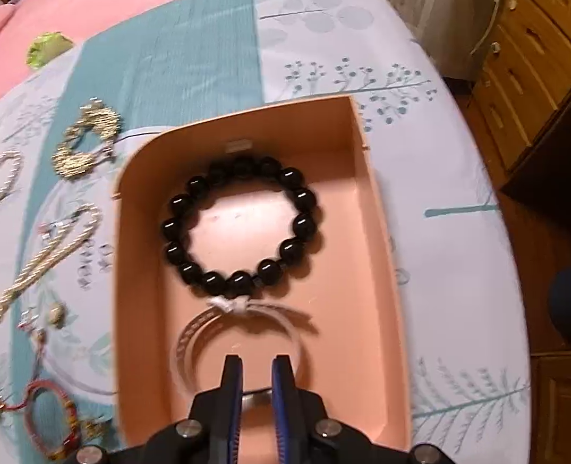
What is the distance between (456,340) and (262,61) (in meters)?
0.24

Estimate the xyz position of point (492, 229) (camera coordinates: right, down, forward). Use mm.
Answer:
(127, -6, 171)

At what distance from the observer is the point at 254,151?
18.7 centimetres

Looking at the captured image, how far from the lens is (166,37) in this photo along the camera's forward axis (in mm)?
285

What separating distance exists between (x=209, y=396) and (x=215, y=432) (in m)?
0.02

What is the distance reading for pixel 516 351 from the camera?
14.4 centimetres

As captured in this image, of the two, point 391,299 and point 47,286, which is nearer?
point 391,299

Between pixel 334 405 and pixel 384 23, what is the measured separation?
309 mm

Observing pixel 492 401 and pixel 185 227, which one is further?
pixel 185 227

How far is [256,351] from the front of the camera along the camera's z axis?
164 millimetres

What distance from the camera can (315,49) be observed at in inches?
9.52

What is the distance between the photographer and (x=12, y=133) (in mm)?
291

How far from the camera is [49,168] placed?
24.6 centimetres

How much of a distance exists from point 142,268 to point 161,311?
28 mm

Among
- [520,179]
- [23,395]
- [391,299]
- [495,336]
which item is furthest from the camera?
[520,179]

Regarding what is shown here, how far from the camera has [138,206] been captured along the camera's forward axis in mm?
170

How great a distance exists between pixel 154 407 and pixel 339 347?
0.10 m

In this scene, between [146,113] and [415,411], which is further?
[146,113]

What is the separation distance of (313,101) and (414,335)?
131 mm

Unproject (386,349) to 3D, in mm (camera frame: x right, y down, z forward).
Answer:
(52, 57, 151)

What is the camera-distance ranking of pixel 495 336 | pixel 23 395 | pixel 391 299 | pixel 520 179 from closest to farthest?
1. pixel 391 299
2. pixel 495 336
3. pixel 23 395
4. pixel 520 179

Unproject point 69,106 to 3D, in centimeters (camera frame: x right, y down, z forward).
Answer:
(-22.4, -14.5, 27.5)

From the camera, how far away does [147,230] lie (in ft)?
0.58
